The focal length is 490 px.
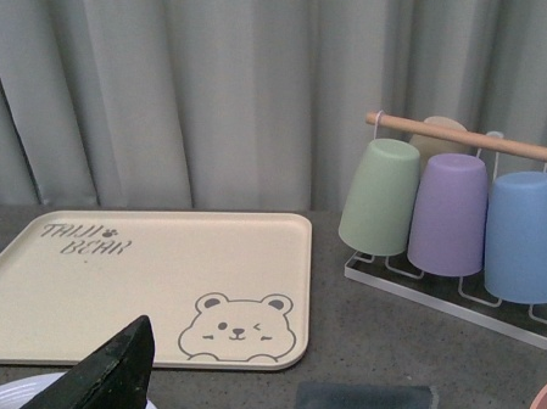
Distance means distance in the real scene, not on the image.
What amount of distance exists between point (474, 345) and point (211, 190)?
0.417m

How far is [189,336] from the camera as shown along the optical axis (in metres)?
0.495

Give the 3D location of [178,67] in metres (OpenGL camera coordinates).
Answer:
(-0.122, 0.177, -0.640)

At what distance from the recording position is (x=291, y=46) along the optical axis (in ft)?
2.001

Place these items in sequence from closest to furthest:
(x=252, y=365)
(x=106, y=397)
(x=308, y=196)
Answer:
(x=106, y=397) → (x=252, y=365) → (x=308, y=196)

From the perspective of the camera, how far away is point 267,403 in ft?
1.380

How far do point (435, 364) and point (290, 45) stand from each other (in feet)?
1.338

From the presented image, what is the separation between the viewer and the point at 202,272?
1.948 ft

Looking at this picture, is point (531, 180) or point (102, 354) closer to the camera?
point (102, 354)

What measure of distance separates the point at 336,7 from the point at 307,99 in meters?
0.119

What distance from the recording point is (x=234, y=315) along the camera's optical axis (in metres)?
0.518

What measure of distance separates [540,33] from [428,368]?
429 millimetres

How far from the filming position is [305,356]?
468 mm

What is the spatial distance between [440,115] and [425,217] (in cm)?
23.2

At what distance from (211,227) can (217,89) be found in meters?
0.188

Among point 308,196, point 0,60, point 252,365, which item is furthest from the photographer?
point 308,196

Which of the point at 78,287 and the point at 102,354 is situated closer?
the point at 102,354

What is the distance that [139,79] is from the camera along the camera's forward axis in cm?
62.3

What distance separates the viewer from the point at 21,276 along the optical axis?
1.960 feet

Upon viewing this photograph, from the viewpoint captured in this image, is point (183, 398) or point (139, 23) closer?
point (183, 398)

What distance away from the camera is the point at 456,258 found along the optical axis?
1.521 ft

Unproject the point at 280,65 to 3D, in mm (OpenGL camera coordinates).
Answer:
(10, 175, -616)

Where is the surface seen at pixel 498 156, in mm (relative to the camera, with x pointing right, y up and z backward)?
(231, 49, -486)
